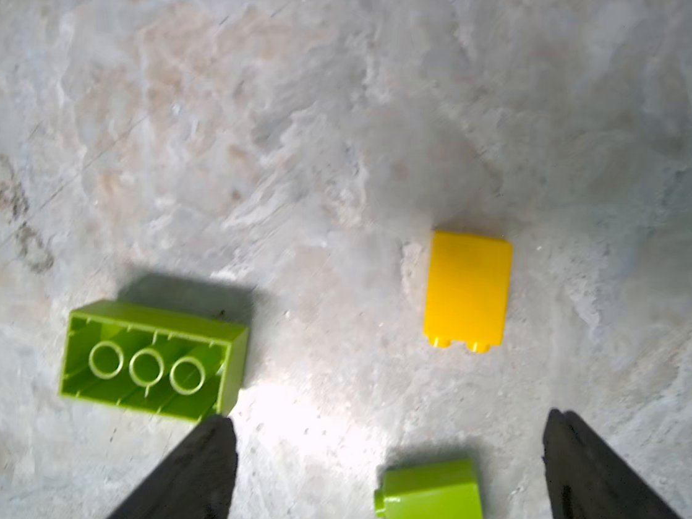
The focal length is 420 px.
[request] Suppose a haze effect is added that grows stronger toward the top of the picture; which of the lime green lego brick near (154, 361) or the yellow lego brick near (471, 260) looks hazier?
[A] the yellow lego brick [B] the lime green lego brick
[reply] [A]
[request] Suppose something hits the yellow lego brick near (471, 260) on the side next to the lime green lego brick near (154, 361). Does the yellow lego brick near (471, 260) move right or left in the image?
[A] left [B] right
[reply] [B]
[request] Taking min over x of the image's centre point and the lime green lego brick near (154, 361), which would be picked, the object or the centre?
[A] the object [B] the centre
[reply] [A]
[request] If a pan meant to centre the yellow lego brick near (471, 260) went the wrong way, which edge of the view would the yellow lego brick near (471, 260) drift toward, right or left?
[A] right [B] left
[reply] [A]
